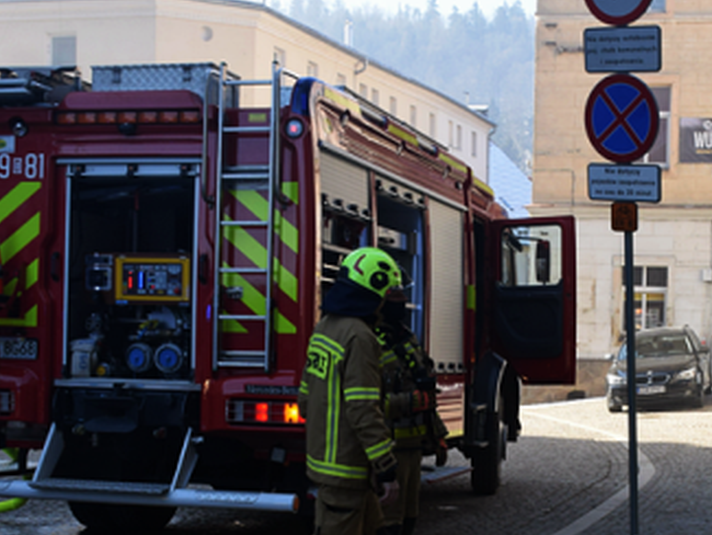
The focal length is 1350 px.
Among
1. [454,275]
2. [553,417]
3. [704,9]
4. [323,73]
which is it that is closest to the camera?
[454,275]

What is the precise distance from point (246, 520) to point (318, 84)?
3.88 m

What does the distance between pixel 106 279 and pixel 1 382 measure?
89 cm

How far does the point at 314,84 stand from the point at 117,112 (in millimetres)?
1241

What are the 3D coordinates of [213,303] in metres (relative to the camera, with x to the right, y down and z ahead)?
(-0.83, 0.22, 8.13)

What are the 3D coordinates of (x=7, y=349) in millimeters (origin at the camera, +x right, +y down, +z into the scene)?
(-2126, 517, 8573)

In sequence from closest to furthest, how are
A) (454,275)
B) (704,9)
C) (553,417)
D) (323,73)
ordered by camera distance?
(454,275) < (553,417) < (704,9) < (323,73)

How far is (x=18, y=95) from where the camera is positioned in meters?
8.67

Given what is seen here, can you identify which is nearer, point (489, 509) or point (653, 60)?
point (653, 60)

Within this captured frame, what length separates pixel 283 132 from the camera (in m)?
8.07

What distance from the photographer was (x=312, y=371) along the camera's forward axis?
6.17 metres

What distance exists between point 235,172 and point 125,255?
3.09ft

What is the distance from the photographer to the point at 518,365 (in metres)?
11.8

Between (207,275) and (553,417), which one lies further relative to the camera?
(553,417)

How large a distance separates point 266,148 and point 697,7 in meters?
26.0

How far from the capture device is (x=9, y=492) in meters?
8.22

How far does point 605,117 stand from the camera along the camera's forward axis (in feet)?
30.1

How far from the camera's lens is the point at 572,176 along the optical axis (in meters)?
33.0

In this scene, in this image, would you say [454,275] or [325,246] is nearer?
[325,246]

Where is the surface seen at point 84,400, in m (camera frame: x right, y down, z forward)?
(-1.65, 0.82, 8.45)

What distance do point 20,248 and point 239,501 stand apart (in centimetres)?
220

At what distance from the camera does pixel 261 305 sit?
26.5 ft

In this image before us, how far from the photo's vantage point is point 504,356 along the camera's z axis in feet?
38.4
